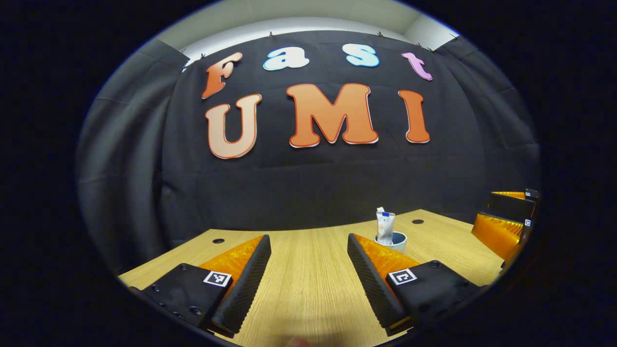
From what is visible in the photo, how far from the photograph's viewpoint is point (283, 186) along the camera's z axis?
0.653m

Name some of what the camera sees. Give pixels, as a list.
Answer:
- cup [392,241]

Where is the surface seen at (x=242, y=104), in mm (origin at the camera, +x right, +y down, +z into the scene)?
(-310, -377, 627)

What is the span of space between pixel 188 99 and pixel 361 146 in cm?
103.3

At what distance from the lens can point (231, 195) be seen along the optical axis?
66.6 centimetres

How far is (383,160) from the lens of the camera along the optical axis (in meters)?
0.630

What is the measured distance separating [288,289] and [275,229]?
1.416 feet

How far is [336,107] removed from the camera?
611 mm

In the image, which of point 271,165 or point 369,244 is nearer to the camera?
point 369,244

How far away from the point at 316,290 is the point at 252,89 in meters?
0.897

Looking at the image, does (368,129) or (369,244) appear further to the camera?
(368,129)

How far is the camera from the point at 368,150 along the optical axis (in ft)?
2.057

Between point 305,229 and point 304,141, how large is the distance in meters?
0.441

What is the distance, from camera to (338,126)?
61.8 cm

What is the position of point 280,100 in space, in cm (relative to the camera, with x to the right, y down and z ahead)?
(-12.5, -37.1, 62.2)

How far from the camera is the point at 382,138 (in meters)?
0.620

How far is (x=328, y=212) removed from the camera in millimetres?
662
